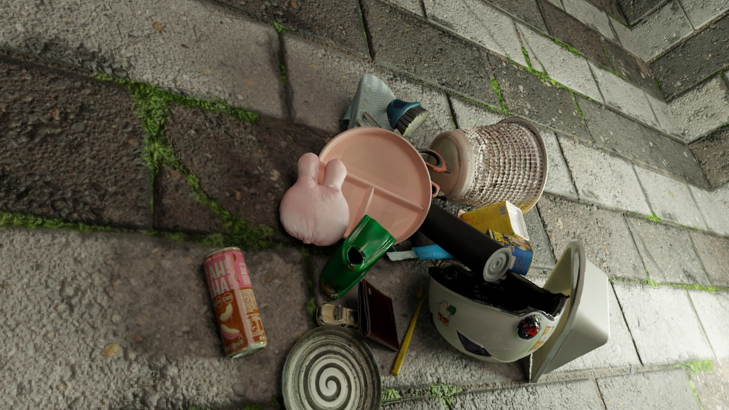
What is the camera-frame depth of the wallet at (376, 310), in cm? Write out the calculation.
Opposite edges: (362, 279), (397, 351)
True size parallel to the image plane ≈ 13.5 cm
Size in the image = sqrt((397 - 362)^2 + (351 - 279)^2) = 80 px
Focal length ≈ 520 px
Distance from the camera = focal length * true size / size in the image = 520 * 13.5 / 80 = 87.8 cm
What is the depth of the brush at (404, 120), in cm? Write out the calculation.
Opposite edges: (391, 100), (418, 127)
True size parallel to the image plane ≈ 7.6 cm
Size in the image = sqrt((418 - 391)^2 + (127 - 100)^2) = 38 px
Distance from the camera = focal length * true size / size in the image = 520 * 7.6 / 38 = 104.0 cm
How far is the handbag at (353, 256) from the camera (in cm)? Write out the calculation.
Opposite edges: (382, 227), (322, 291)
True size parallel to the image plane ≈ 14.6 cm
Size in the image = sqrt((382 - 322)^2 + (291 - 227)^2) = 88 px
Distance from the camera = focal length * true size / size in the image = 520 * 14.6 / 88 = 86.3 cm
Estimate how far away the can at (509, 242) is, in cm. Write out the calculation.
Opposite edges: (498, 232), (524, 275)
True size parallel to the image plane ≈ 9.7 cm
Size in the image = sqrt((524 - 498)^2 + (275 - 232)^2) = 50 px
Distance from the camera = focal length * true size / size in the image = 520 * 9.7 / 50 = 100.9 cm
